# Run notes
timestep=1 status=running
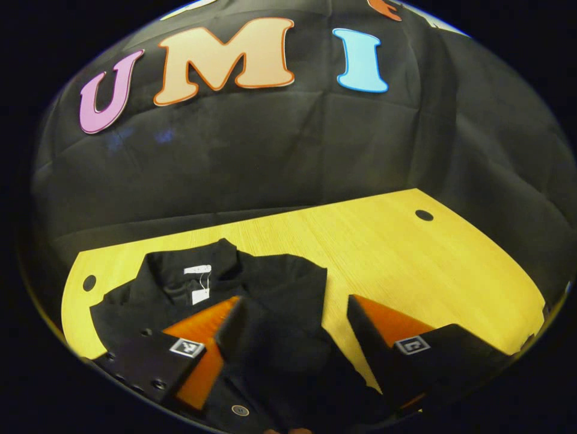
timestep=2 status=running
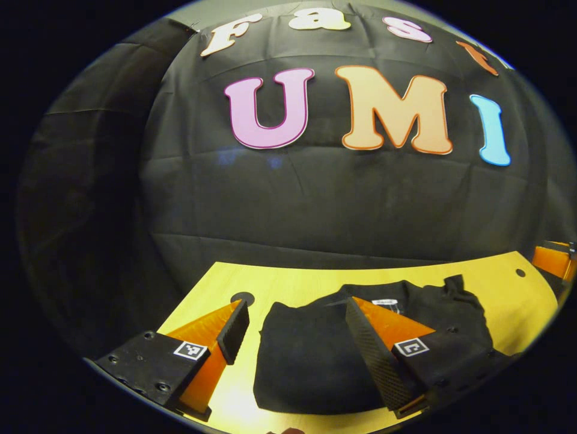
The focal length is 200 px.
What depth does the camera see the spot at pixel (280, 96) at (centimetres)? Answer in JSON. {"value_cm": 48.0}
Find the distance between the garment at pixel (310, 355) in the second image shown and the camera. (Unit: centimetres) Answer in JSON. {"value_cm": 19.5}
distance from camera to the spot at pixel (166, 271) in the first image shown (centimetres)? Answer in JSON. {"value_cm": 26.5}
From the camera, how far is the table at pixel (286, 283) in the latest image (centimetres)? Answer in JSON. {"value_cm": 41.0}
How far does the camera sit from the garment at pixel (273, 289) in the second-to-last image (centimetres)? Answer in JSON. {"value_cm": 24.5}
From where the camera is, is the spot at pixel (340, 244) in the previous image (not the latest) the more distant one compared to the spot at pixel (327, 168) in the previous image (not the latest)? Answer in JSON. {"value": false}
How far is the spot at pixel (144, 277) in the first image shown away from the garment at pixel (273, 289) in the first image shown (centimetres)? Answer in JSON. {"value_cm": 21.7}
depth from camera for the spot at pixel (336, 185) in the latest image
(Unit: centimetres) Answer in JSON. {"value_cm": 52.0}
